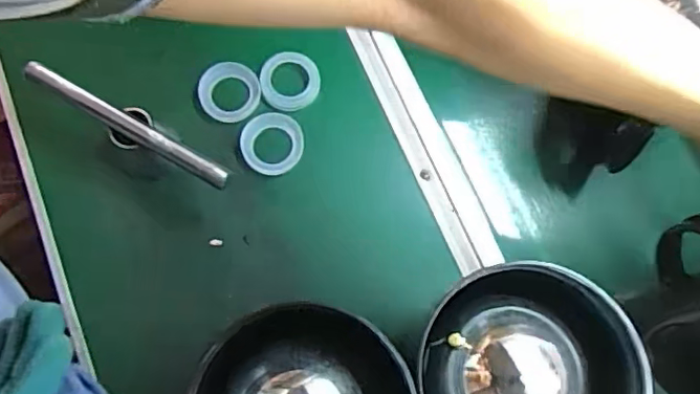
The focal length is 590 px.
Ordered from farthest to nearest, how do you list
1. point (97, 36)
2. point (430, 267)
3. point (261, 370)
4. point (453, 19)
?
1. point (97, 36)
2. point (430, 267)
3. point (261, 370)
4. point (453, 19)

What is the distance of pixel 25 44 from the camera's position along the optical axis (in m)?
0.588

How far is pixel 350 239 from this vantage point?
54.9 centimetres

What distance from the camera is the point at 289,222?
546 mm

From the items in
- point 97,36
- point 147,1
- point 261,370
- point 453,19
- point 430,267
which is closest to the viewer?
point 147,1

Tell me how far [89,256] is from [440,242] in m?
0.332

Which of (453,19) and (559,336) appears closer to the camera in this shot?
(453,19)

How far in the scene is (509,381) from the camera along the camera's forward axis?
36.4cm

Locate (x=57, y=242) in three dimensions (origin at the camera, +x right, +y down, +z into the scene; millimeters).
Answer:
(-277, 43, 559)

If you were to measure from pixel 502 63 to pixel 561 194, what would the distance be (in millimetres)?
280

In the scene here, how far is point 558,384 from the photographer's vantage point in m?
0.368

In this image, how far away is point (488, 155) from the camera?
1.858 ft

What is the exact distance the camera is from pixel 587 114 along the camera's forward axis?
0.544 m

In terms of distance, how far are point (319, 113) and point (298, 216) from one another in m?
0.104

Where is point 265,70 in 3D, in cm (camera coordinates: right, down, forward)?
(-8.1, -12.2, 57.0)

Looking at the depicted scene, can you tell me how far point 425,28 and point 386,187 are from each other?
0.281 m

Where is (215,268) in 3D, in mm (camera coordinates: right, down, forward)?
(-127, 68, 558)

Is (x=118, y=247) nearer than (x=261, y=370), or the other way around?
(x=261, y=370)

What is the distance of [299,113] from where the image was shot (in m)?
0.575

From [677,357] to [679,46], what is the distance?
0.773 ft

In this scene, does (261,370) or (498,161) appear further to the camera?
(498,161)

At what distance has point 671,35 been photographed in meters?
0.299

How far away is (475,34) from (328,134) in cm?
29.7
